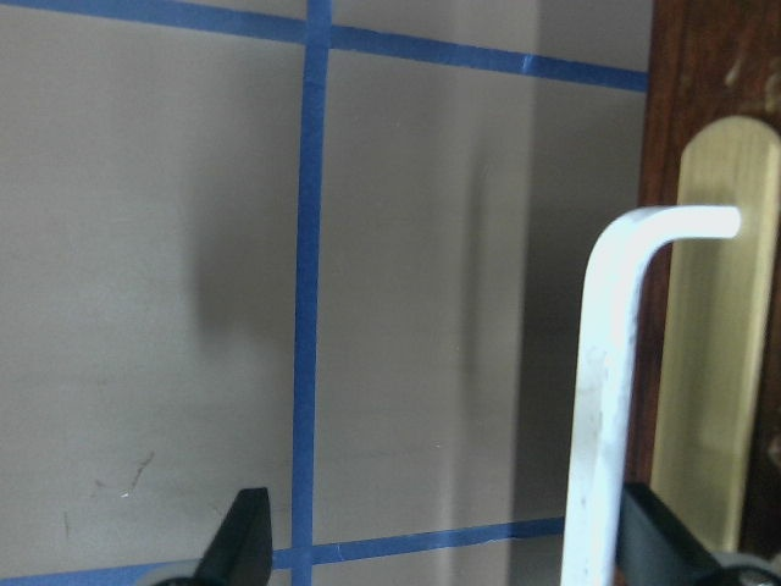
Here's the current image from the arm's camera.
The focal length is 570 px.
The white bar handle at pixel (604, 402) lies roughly 5.6 centimetres from the fingertips.
